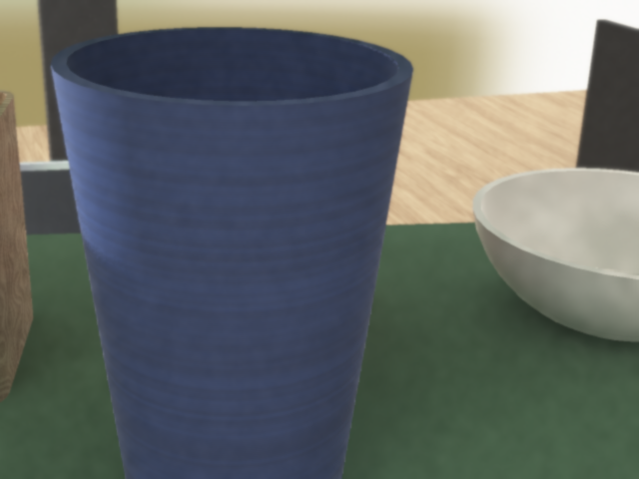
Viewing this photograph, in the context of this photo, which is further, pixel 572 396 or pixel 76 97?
pixel 572 396

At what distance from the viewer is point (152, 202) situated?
0.18 metres

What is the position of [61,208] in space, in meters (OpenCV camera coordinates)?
(-0.312, -0.038, 1.182)

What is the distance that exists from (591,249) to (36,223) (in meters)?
0.92

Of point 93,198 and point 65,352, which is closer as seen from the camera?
point 93,198

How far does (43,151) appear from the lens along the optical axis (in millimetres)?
4853

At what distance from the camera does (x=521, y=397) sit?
0.949ft

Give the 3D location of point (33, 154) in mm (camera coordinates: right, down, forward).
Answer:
(-1407, -420, 4803)

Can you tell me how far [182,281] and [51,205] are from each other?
103.7 cm

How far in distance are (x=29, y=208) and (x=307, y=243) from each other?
3.435 ft

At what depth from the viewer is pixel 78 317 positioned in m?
0.33

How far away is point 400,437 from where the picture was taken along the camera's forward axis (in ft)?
0.88

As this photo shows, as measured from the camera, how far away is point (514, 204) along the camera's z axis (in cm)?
36.7

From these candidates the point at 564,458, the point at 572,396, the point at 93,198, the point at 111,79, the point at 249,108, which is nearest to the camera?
the point at 249,108

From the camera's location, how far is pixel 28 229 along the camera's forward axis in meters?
1.18

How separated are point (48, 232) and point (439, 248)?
87.8 cm

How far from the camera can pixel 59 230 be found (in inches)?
46.76
